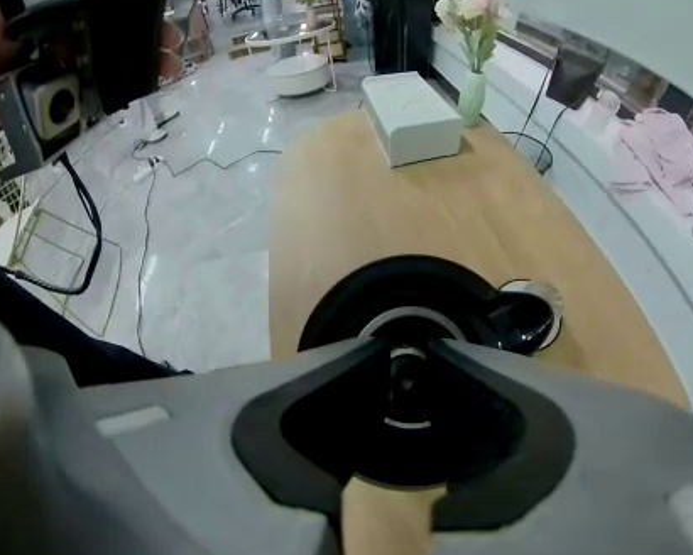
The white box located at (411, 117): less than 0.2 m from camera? no
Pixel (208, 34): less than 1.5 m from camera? no
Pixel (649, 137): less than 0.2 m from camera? no
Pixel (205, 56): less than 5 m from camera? yes
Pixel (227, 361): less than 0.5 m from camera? no
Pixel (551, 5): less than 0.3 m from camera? no
